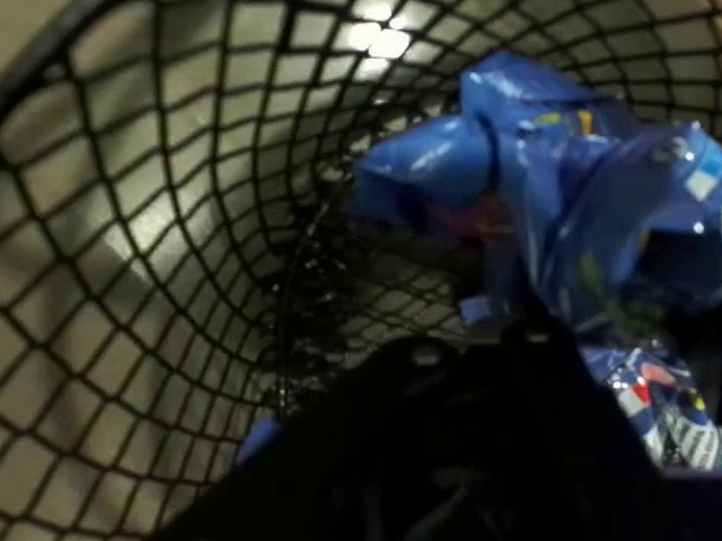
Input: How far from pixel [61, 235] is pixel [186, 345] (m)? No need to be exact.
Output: approx. 0.04 m
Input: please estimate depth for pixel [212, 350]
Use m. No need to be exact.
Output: approx. 0.20 m
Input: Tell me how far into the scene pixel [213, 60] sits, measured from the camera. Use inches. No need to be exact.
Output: approx. 8 in
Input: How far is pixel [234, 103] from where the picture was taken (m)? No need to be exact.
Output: approx. 0.19 m
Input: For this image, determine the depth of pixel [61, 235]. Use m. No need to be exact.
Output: approx. 0.20 m
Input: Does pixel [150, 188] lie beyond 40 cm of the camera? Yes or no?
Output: no
